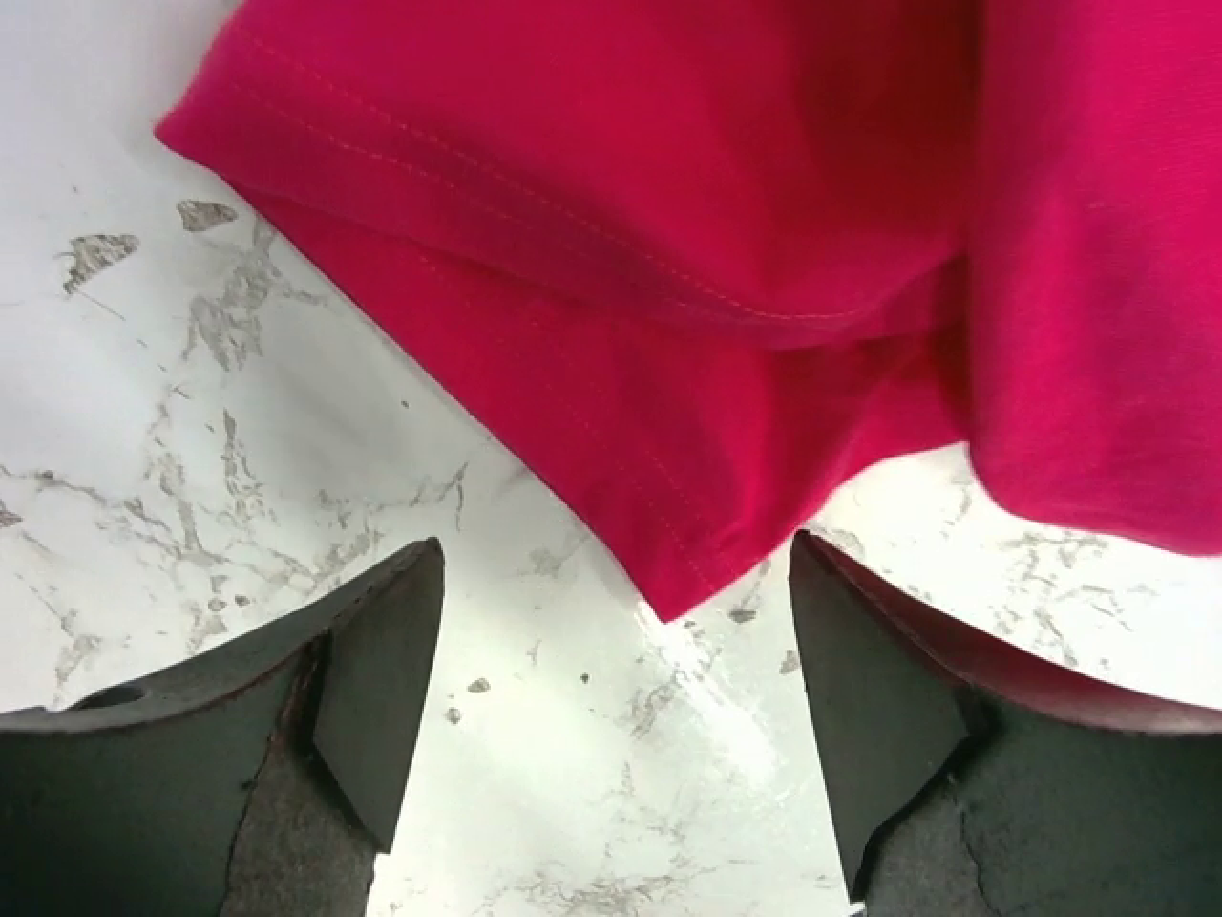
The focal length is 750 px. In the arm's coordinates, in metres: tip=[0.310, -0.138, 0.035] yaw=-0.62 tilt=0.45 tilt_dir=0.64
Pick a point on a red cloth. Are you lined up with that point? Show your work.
Red cloth: at (732, 253)
Where the gripper would land: (602, 510)
Error right in the picture: about 0.019 m
Error up in the picture: about 0.059 m
Picture right, in the arm's axes = (cos(yaw), sin(yaw)) = (cos(-0.62), sin(-0.62)) = (0.814, -0.581)
Picture up, in the arm's axes = (-sin(yaw), cos(yaw)) = (0.581, 0.814)
Move = error right * picture right + error up * picture up = 0.019 * (0.814, -0.581) + 0.059 * (0.581, 0.814) = (0.050, 0.037) m
Goal = tip + move = (0.310, -0.138) + (0.050, 0.037) = (0.360, -0.101) m
Length of the move = sqrt(0.050^2 + 0.037^2) = 0.062 m
Lined up (within 0.02 m)? 0.062 >= 0.02, so no
